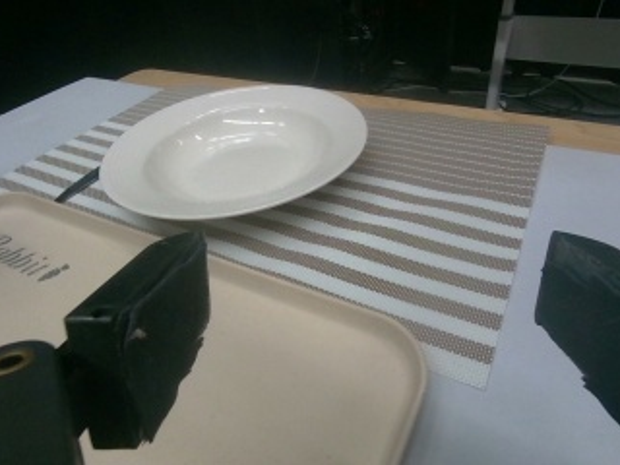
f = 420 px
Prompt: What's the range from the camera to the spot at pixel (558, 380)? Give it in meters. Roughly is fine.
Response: 0.19 meters

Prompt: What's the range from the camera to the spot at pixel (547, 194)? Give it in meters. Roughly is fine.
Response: 0.30 meters

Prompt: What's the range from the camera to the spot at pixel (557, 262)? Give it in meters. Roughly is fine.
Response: 0.08 meters

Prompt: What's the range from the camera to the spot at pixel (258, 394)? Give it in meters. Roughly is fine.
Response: 0.21 meters

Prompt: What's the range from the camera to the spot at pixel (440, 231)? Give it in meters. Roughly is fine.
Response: 0.28 meters

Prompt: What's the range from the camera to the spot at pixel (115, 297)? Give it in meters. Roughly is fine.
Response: 0.07 meters

